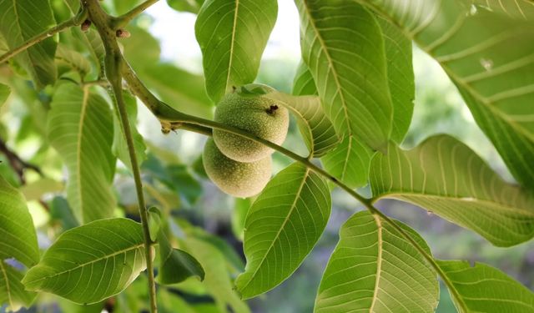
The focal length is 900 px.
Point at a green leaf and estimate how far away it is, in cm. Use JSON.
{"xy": [84, 150], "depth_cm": 58.9}
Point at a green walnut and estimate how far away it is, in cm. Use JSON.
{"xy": [251, 123], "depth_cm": 48.6}
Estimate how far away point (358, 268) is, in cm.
48.0
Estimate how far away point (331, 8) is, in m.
0.424
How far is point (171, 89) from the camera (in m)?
0.746
